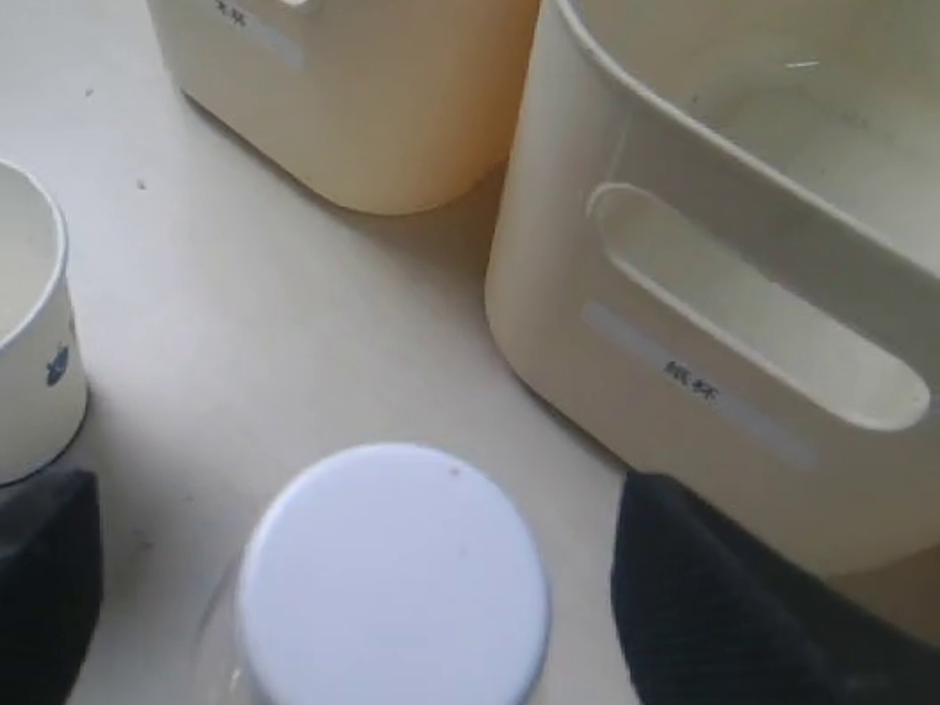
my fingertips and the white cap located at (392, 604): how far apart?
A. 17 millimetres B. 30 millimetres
A. 17 millimetres

